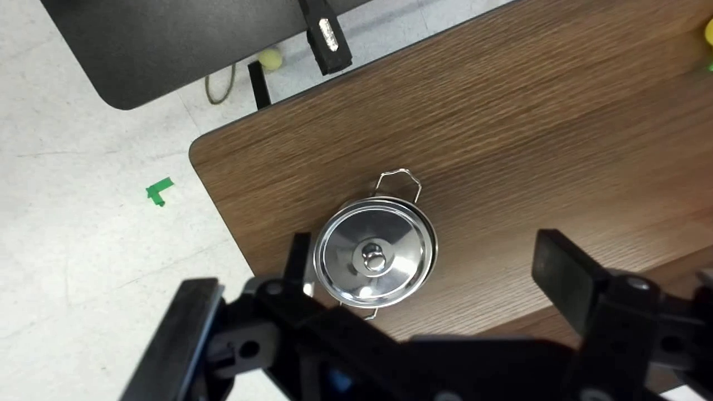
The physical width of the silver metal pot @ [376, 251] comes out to 4.2 inches.
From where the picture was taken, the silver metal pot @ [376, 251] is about 13.9 inches away.
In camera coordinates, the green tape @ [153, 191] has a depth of 42.6 inches.
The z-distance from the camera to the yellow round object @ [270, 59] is 38.9 inches.
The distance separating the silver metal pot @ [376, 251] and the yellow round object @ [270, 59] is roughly 30.6 inches.
